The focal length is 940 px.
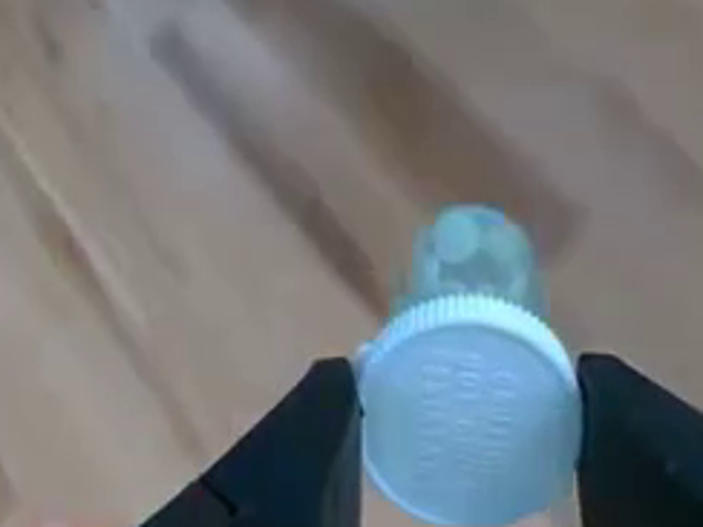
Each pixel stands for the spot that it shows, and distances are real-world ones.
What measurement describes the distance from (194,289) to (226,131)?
0.240 feet

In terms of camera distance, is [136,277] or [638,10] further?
[136,277]

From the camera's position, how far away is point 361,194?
15.20 inches

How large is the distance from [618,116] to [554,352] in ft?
0.866

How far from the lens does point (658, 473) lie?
7.6 cm

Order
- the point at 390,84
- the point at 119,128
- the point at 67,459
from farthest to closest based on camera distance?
the point at 119,128 > the point at 67,459 > the point at 390,84

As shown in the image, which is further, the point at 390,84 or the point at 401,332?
the point at 390,84

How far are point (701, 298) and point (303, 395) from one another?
254 millimetres

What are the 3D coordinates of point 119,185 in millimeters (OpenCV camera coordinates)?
(-109, -37, 446)

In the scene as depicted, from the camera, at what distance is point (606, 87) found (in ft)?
1.142

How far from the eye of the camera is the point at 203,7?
1.470 feet

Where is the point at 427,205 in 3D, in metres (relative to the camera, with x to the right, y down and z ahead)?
(0.031, -0.023, 0.371)

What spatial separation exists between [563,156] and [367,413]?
265 millimetres

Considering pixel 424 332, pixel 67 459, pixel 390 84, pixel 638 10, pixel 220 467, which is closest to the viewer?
pixel 220 467

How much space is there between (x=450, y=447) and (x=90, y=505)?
342 mm

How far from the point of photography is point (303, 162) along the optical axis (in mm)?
402

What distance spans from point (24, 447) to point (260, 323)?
13.4cm

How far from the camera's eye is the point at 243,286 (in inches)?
15.83

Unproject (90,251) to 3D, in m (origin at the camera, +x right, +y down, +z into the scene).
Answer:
(-0.122, -0.006, 0.445)

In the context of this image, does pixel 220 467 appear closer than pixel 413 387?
Yes

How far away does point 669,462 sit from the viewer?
77 millimetres

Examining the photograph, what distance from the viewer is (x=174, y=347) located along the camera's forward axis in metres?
0.411

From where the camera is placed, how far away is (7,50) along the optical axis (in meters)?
0.504
